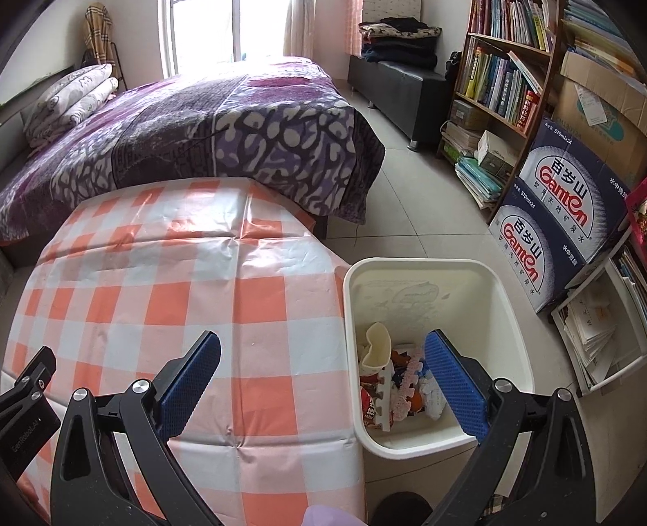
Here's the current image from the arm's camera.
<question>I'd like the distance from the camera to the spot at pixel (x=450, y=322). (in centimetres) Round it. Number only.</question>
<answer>39</answer>
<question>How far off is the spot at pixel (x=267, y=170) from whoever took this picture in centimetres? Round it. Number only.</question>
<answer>45</answer>
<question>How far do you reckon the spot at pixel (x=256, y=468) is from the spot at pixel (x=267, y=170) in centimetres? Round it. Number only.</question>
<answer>46</answer>
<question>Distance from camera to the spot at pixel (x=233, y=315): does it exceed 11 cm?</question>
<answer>yep</answer>
